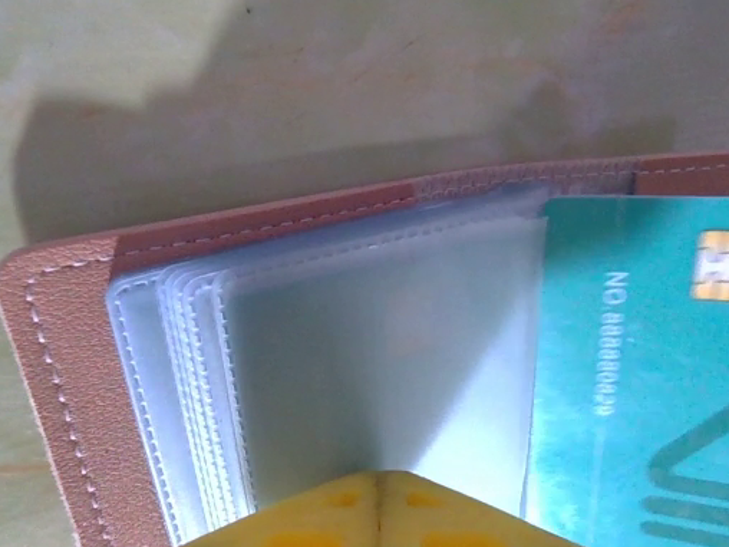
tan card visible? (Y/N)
N
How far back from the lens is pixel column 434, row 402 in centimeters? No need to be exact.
9 centimetres
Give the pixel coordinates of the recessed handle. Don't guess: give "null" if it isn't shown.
null
